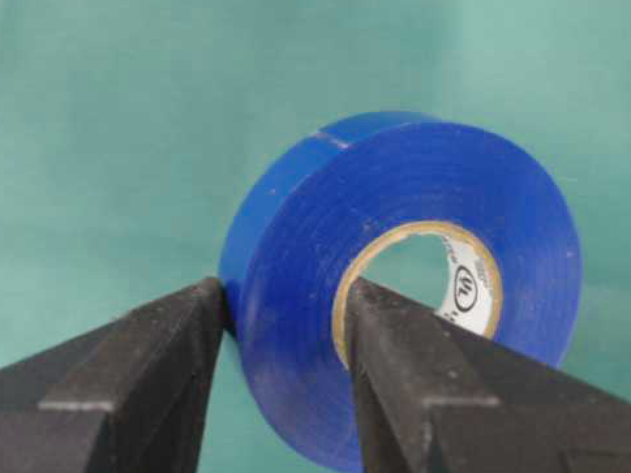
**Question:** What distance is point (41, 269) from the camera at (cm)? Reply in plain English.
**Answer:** Depth: 22.1 centimetres.

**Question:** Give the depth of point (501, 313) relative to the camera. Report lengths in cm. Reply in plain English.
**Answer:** 15.7 centimetres.

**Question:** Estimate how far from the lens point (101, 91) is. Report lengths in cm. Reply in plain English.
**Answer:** That's 23.8 centimetres.

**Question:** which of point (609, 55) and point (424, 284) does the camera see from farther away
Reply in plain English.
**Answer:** Point (609, 55) is the farther one.

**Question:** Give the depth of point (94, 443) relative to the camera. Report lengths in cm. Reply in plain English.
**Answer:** About 8.2 centimetres from the camera.

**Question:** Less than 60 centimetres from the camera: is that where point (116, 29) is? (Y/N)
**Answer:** Y.

